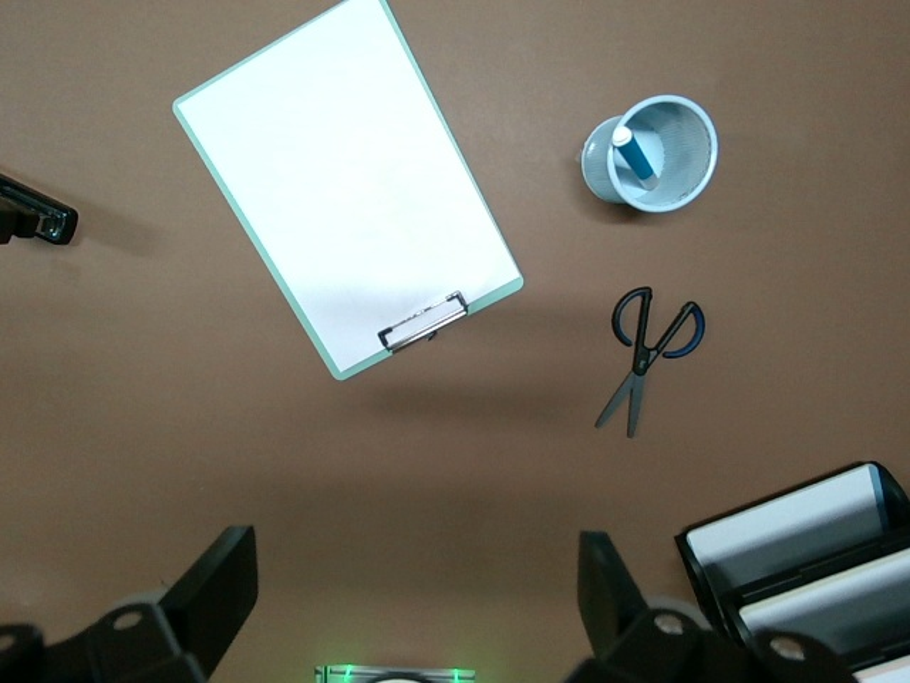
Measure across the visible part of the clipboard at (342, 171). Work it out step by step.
Actual span ≈ 30.9 cm
Opposite edges: (273, 45), (433, 335)
Span in the image = √((433 − 273)² + (335 − 45)²) = 331 px
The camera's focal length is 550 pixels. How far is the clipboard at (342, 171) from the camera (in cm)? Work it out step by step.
Distance from the camera = focal length × actual span / span in the image = 550 × 30.9 / 331 = 51.3 cm
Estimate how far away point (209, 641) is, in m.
0.121
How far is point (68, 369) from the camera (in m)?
0.571
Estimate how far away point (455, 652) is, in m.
0.664
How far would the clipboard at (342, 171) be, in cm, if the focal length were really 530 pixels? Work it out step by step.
Distance from the camera = focal length × actual span / span in the image = 530 × 30.9 / 331 = 49.5 cm
